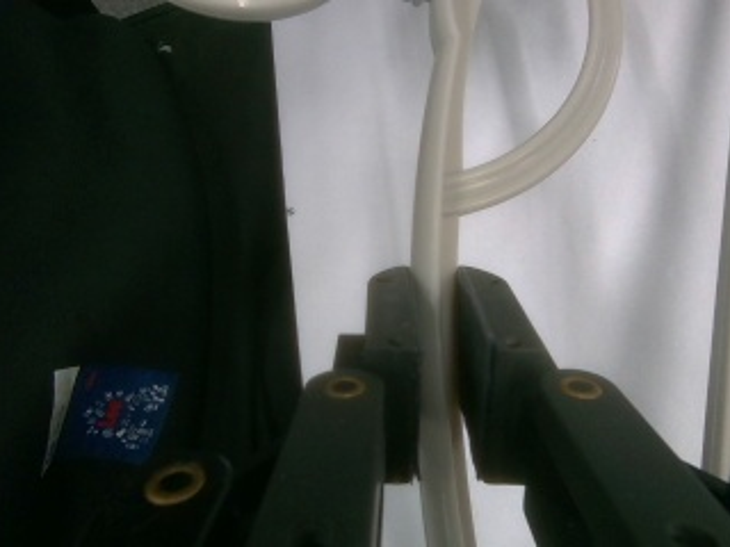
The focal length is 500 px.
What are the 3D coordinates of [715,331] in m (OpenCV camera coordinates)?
(0.117, 0.019, 0.159)

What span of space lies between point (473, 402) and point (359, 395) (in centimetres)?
2.4

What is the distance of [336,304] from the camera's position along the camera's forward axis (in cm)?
18.9

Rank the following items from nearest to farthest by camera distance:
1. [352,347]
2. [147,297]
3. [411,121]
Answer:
[352,347], [411,121], [147,297]

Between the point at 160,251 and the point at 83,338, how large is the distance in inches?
2.12

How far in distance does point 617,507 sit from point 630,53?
192 mm

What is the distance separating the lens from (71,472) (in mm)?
223

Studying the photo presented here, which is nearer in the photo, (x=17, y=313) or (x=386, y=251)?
(x=386, y=251)

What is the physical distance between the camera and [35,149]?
0.823ft

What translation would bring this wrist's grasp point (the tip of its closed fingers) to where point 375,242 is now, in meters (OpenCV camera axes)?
(-0.010, -0.018, 0.080)

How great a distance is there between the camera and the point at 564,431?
0.060 meters

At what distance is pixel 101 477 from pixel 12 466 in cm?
3.5

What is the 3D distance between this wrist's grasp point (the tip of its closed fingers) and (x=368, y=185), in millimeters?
96

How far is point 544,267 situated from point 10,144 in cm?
25.7

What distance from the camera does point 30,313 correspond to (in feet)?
0.750

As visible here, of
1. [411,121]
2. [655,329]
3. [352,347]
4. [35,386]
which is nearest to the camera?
[352,347]

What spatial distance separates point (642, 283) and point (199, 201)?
0.719 ft

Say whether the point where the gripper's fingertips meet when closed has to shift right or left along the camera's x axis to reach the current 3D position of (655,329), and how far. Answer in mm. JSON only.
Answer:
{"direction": "right", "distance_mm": 85}

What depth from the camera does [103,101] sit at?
272mm

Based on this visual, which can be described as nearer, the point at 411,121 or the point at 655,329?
the point at 655,329

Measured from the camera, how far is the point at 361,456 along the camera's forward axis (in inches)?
2.20

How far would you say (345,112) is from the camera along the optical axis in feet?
0.678

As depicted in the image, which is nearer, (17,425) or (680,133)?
(680,133)

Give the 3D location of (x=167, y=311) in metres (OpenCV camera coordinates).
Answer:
(-0.098, 0.019, 0.253)

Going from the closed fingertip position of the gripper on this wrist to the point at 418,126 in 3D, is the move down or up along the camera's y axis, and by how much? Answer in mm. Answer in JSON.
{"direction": "up", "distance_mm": 66}

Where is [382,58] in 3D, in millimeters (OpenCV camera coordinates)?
(8, -91, 209)

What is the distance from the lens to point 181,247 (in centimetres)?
26.3
